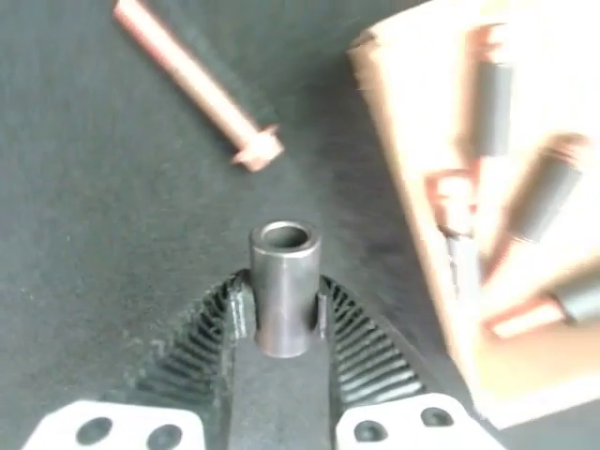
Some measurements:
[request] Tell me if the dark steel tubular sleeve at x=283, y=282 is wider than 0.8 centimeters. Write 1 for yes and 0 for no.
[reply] 1
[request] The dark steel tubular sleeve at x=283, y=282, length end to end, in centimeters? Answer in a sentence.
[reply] The length of the dark steel tubular sleeve at x=283, y=282 is about 4.2 centimeters.
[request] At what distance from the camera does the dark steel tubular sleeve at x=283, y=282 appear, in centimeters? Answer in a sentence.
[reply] From the lens, the dark steel tubular sleeve at x=283, y=282 is about 11.8 centimeters away.
